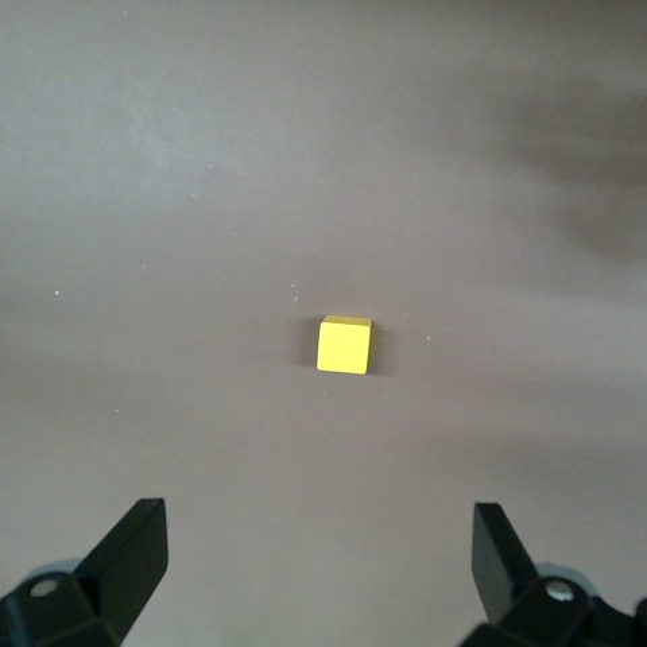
Operator: am I lined up on the yellow block to within 0.018 m
Robot: yes
Operator: How far ahead of the fingertips is the yellow block, measured along the gripper's pointing direction in meters?
Robot: 0.361
